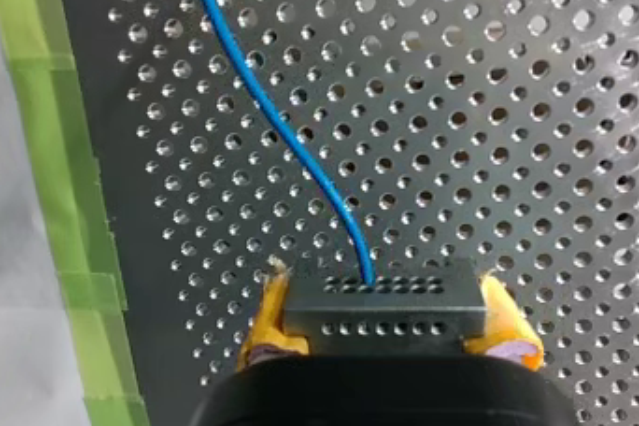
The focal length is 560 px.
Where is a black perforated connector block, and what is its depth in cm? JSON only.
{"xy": [411, 314], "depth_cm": 12.6}
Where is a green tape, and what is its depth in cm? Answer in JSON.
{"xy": [28, 10], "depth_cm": 29.5}
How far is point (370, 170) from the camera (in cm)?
30.0
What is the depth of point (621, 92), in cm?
27.0
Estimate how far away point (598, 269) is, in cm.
30.2
